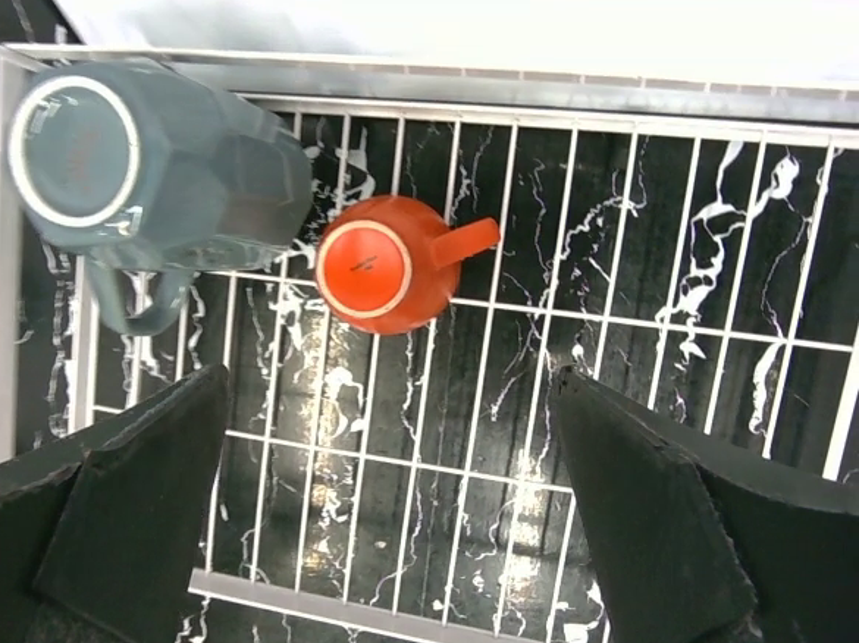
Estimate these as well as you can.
Q: Numbering them 1 and 2 from the left in this photo, which gets number 1, the orange cup or the blue-grey mug? Format: JSON
A: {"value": "the blue-grey mug"}
Q: Moving your eyes upward from the bottom of the picture, which do you hit first: the blue-grey mug or the orange cup? Format: JSON
A: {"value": "the orange cup"}
Q: A point one quarter of the way from the blue-grey mug toward the orange cup lies on which side of the blue-grey mug, left or right? Format: JSON
A: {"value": "right"}
Q: If this picture were rotated 90 degrees clockwise, which of the blue-grey mug or the orange cup would be further left? Format: JSON
A: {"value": "the orange cup"}
